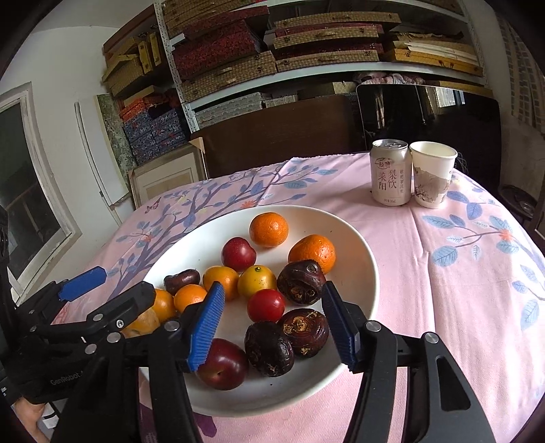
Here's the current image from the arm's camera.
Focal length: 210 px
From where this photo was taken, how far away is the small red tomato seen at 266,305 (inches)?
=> 5.9 in
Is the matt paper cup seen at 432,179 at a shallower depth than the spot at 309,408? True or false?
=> False
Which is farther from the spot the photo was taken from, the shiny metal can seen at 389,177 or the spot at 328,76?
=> The spot at 328,76
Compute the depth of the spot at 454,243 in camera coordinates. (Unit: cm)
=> 17.8 cm
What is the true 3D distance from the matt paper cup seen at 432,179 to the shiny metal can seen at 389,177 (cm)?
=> 6.3 cm
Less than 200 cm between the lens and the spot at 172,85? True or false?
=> True
